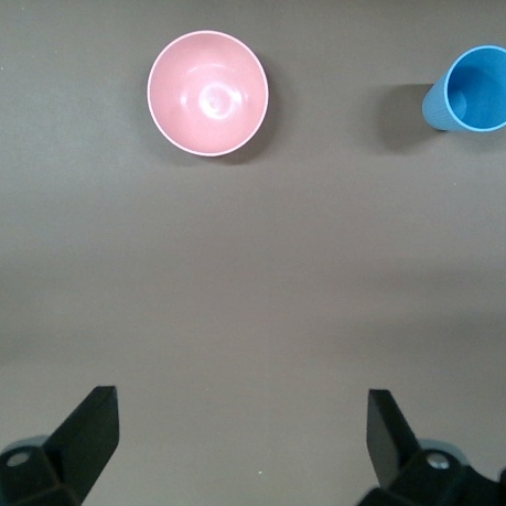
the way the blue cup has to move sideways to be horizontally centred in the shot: left.
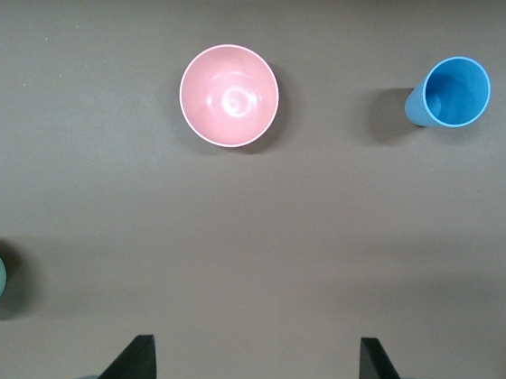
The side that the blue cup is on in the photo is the right.
